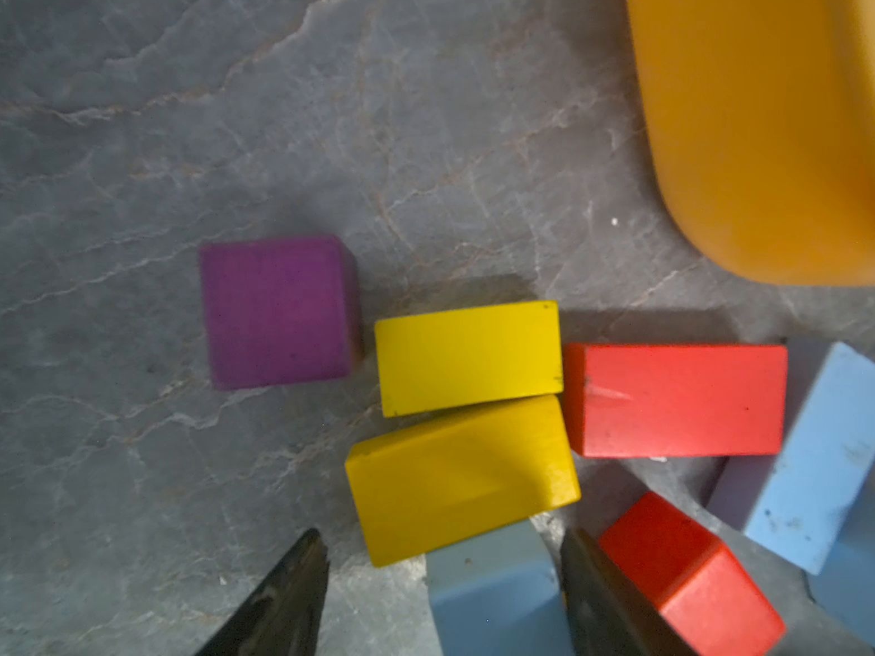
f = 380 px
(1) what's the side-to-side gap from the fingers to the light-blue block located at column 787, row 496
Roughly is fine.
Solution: Right by 4 in.
